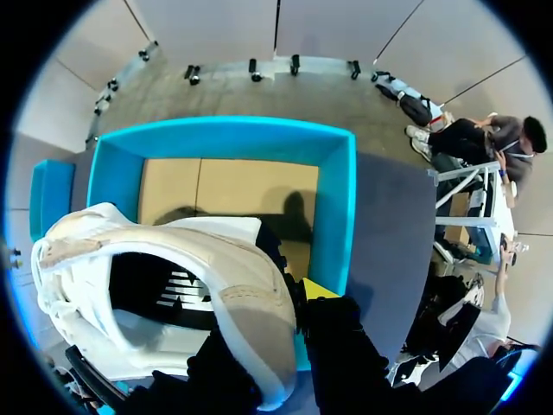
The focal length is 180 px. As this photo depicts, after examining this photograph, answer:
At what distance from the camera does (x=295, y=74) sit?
1114 mm

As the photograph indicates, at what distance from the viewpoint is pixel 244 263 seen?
80 millimetres

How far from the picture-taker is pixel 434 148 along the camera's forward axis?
3.604 feet

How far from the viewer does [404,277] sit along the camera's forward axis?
1.104 feet

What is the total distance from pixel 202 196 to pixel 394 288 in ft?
1.435

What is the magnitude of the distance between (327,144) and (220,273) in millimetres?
196

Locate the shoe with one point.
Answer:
(172, 285)

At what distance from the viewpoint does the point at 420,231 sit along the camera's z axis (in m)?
0.342

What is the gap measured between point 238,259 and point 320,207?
217mm

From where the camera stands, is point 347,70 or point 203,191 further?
point 347,70

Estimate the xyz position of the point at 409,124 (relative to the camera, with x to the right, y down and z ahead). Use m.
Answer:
(1.087, -0.794, 1.219)

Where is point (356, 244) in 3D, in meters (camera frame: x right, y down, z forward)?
(0.129, 0.060, 0.326)

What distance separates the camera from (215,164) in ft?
0.973

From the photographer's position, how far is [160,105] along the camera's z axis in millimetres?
1006

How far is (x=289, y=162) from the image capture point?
307 mm

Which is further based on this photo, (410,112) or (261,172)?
(410,112)

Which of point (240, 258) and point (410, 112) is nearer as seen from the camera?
point (240, 258)

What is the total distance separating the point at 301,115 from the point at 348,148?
43.51 inches
